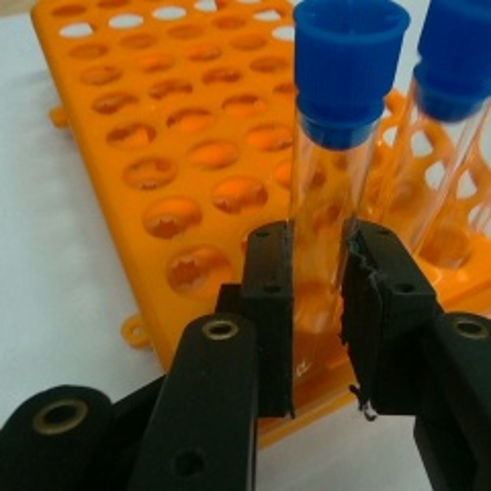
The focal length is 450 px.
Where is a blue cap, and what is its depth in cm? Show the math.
Location: (350, 31)
Edges: (295, 74), (393, 74)
Apparent size = 393 - 295 = 98 px
True size ~ 1.3 cm
Distance from the camera = focal length * true size / apparent size = 450 * 1.3 / 98 = 6.0 cm
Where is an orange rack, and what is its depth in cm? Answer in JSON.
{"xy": [172, 68], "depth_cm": 19.1}
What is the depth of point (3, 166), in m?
0.220
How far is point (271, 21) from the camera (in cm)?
22.0
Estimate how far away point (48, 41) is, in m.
0.202
